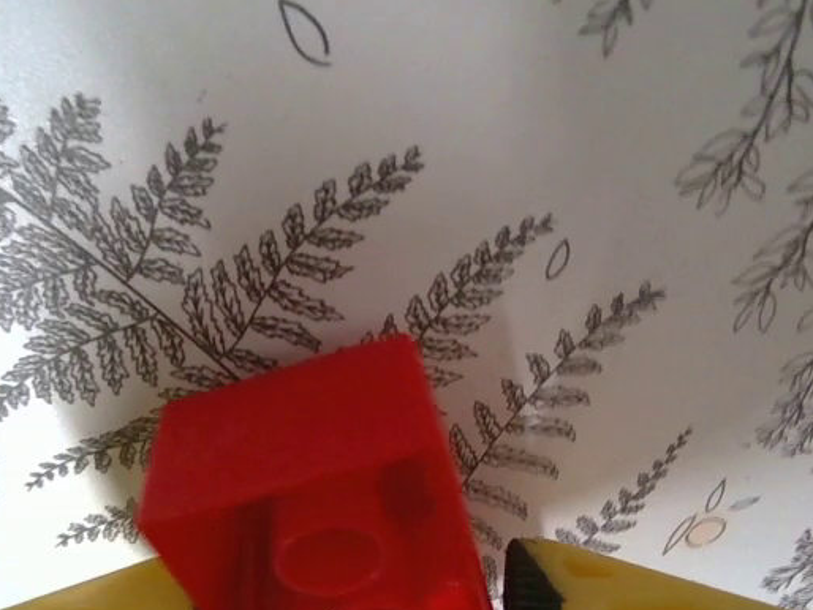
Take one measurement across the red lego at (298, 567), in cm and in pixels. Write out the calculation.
Physical span ≈ 3.2 cm
Edges: (190, 596), (467, 524)
Span in the image = √((467 − 190)² + (596 − 524)²) = 286 px
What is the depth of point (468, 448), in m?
0.091
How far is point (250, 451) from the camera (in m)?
0.065
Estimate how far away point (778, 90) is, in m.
0.067
